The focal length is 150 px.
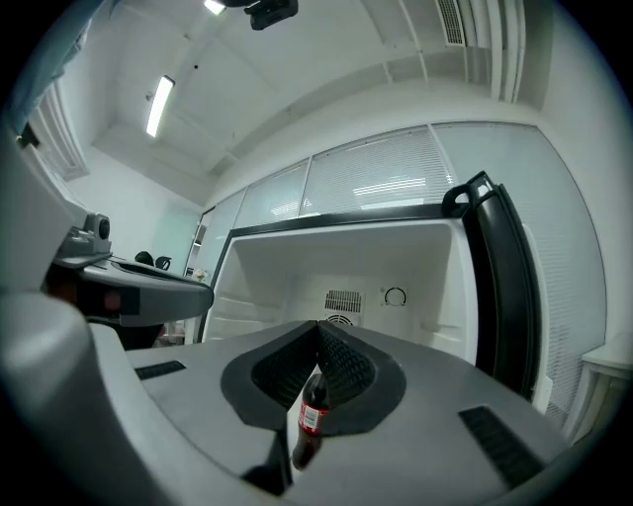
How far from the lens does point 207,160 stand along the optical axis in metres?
2.62

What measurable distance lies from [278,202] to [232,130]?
80.11 inches

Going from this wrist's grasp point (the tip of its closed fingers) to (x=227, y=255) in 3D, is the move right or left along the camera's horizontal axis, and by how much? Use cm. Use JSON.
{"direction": "left", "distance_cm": 18.1}

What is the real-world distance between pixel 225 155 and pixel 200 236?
1796mm

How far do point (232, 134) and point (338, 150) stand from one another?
7.346 ft

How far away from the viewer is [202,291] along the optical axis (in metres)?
0.10

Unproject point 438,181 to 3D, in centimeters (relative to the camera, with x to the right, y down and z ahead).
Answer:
(69.8, -38.8, 69.4)

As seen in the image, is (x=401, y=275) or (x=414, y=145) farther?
(x=414, y=145)

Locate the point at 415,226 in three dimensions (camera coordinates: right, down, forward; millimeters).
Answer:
(108, -23, 149)

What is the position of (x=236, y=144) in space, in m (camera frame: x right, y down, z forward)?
(-1.568, -1.966, 2.309)

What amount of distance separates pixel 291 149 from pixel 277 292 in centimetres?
185.1

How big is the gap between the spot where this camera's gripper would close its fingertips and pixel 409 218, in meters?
0.15

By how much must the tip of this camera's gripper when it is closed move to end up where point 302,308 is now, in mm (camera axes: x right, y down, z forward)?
(-39, 112, 278)

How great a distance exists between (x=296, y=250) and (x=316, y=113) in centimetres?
240.9

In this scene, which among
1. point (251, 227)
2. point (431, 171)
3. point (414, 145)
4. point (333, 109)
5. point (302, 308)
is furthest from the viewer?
point (333, 109)

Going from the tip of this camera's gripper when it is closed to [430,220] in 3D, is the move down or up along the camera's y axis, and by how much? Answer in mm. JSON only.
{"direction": "up", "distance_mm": 83}

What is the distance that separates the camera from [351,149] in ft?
3.72

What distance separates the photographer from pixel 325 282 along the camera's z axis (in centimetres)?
38.7

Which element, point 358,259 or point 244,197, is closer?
point 358,259

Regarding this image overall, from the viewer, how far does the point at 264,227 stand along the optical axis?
25.9 cm

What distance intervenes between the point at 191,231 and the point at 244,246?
3.69 meters

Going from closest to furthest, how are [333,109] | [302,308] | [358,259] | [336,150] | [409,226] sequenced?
[409,226], [358,259], [302,308], [336,150], [333,109]

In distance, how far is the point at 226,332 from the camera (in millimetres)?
254

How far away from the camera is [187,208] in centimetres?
269.1

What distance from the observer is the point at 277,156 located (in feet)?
5.80

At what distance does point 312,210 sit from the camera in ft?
3.71

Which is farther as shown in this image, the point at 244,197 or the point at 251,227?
the point at 244,197
